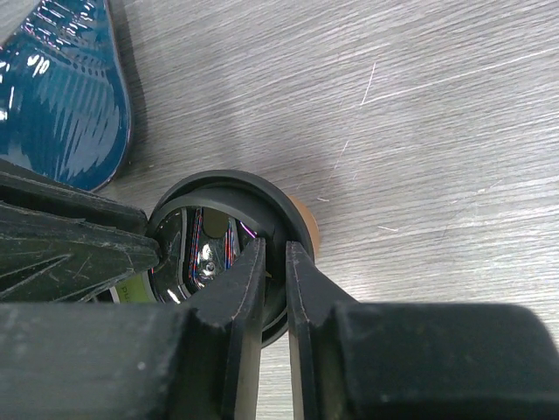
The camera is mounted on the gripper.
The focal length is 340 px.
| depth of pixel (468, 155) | 21 centimeters |
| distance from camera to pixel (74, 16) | 26 centimeters |
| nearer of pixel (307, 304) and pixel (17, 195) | Pixel (307, 304) |
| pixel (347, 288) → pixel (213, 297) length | 17 centimeters |
